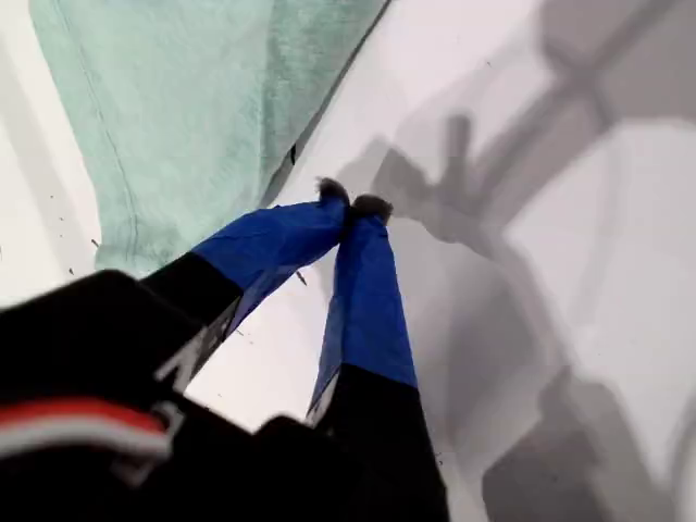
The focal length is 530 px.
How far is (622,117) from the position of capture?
5.45 inches

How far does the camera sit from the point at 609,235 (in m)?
0.148

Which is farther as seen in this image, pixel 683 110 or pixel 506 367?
pixel 506 367

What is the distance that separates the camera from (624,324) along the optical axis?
0.152 meters

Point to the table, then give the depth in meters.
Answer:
[566,273], 0.157 meters

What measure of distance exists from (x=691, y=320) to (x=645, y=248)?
0.022 metres

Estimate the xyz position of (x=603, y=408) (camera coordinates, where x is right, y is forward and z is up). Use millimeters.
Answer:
(78, 162, -44)

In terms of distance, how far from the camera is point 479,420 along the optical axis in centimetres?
19.0

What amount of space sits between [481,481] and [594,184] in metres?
0.115

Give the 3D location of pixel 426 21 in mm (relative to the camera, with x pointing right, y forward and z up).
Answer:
(25, 161, 72)

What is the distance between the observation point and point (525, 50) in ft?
0.484

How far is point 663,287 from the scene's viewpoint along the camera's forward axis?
0.471 feet

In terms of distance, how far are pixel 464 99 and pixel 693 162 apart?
6.2 centimetres

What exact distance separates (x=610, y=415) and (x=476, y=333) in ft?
0.149

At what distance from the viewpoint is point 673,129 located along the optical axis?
0.132 metres

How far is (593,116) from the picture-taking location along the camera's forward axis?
0.143 m
